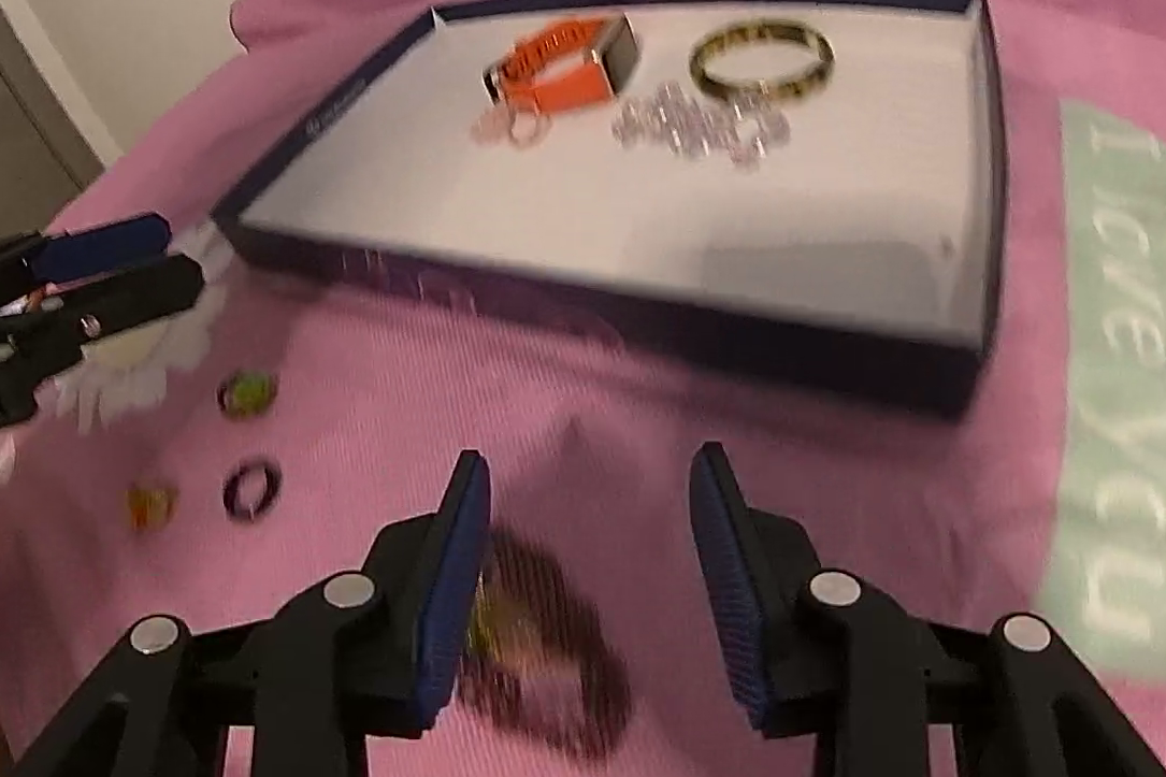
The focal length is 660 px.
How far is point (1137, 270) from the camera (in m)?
0.147
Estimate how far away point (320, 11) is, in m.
0.514
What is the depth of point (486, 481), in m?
0.113
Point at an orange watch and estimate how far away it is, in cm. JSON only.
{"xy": [607, 48], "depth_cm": 26.3}
